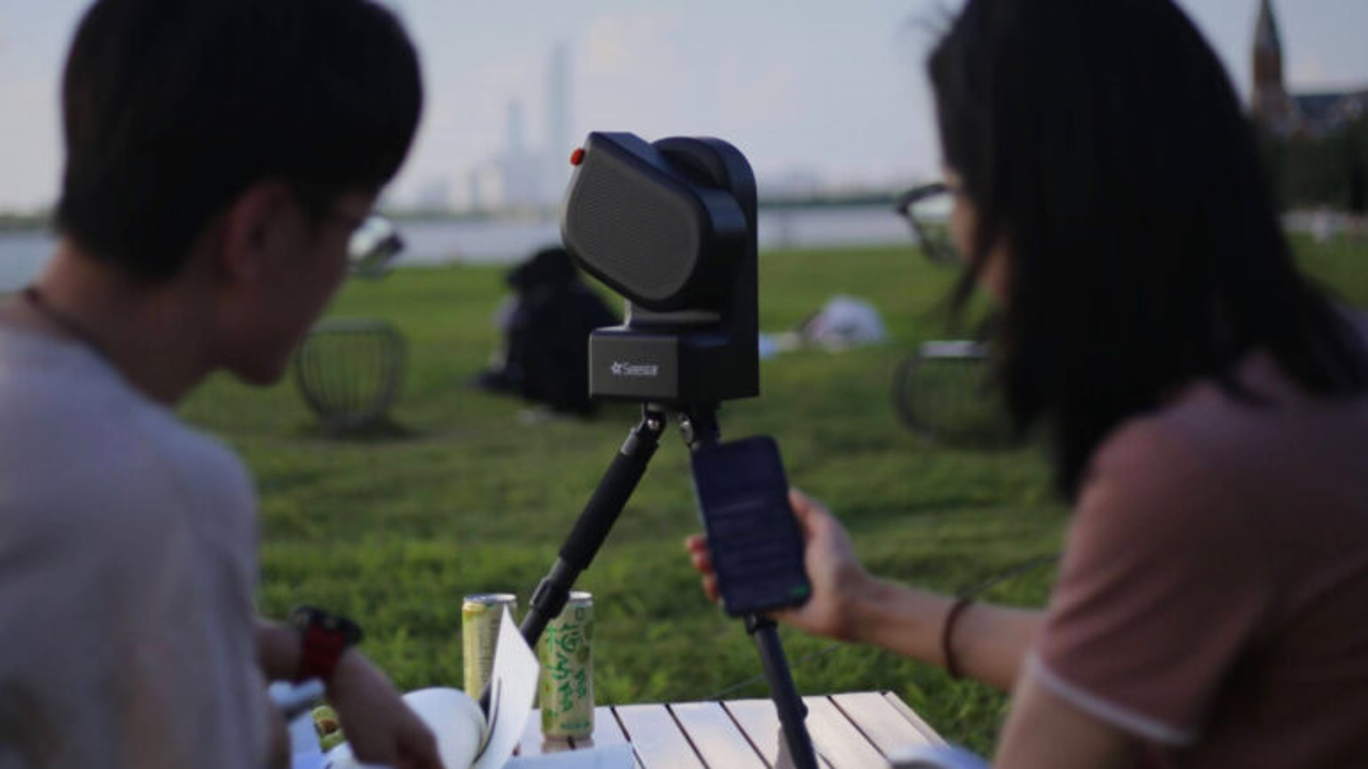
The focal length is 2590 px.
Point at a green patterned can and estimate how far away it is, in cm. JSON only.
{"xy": [569, 670], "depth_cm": 263.7}
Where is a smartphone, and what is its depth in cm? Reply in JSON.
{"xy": [750, 526], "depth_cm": 202.0}
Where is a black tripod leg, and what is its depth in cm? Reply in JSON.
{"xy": [590, 528], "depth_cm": 258.6}
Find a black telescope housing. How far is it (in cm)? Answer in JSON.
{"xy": [668, 265], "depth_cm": 244.5}
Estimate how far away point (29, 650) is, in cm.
158.5
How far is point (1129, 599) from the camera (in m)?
1.652
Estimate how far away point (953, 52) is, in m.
1.747
